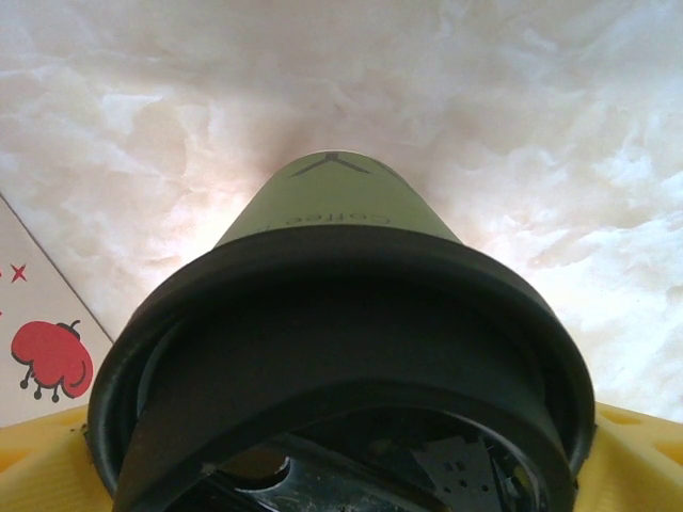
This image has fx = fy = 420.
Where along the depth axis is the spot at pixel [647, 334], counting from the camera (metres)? 0.204
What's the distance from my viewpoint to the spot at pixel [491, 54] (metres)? 0.143
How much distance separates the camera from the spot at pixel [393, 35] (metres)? 0.140
